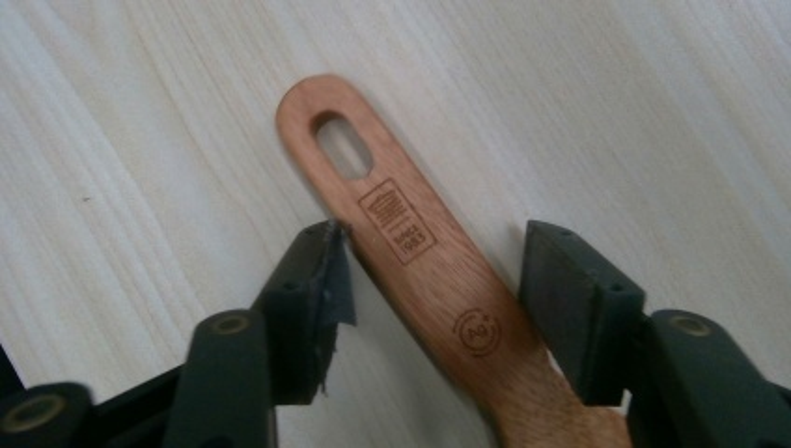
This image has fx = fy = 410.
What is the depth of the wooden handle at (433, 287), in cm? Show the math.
True span: about 2.6 cm
Edge pixels: (399, 315), (478, 252)
Apparent span = sqrt((478 - 399)^2 + (315 - 252)^2) = 101 px
Depth = focal length * true span / apparent span = 410 * 2.6 / 101 = 10.6 cm
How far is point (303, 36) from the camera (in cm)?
11.6
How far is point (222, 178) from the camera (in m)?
0.115
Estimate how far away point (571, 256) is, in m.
0.075
